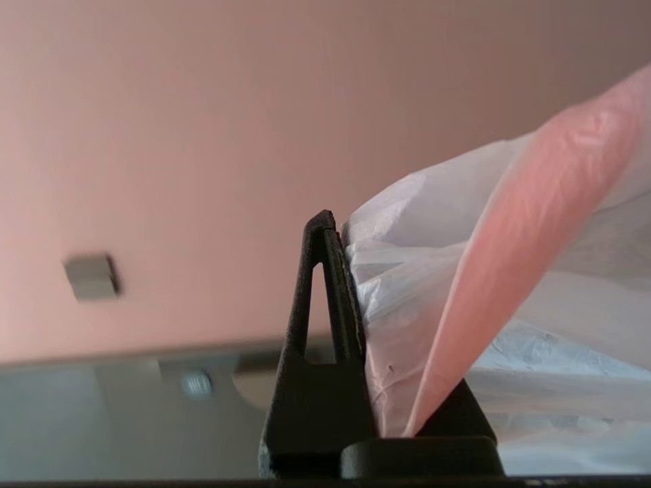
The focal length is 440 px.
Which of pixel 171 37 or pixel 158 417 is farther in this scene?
pixel 158 417

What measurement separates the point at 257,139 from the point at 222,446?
66.1cm

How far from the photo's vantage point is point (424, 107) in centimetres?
75.8

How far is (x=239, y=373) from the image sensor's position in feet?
2.98

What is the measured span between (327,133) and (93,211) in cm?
47.9

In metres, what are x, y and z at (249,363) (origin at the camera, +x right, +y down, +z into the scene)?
(-0.159, 0.249, 0.902)

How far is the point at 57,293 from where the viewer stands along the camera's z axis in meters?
0.89

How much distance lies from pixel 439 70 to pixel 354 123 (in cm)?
16.5

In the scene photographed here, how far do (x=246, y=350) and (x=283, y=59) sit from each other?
56.1cm

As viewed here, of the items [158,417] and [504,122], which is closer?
[504,122]

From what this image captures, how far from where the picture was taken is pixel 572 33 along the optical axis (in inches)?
28.58

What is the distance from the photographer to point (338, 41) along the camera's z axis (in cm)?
73.2

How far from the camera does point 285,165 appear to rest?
79.2cm

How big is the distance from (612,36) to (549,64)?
0.344ft

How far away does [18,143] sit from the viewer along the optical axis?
0.80 meters

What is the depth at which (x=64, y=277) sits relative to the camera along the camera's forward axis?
879 millimetres

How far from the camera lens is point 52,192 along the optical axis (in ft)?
2.71

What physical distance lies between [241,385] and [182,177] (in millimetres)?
444

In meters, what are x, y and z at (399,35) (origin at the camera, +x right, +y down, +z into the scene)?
(0.121, -0.346, 0.728)

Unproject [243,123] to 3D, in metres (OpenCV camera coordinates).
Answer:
(-0.148, -0.214, 0.773)
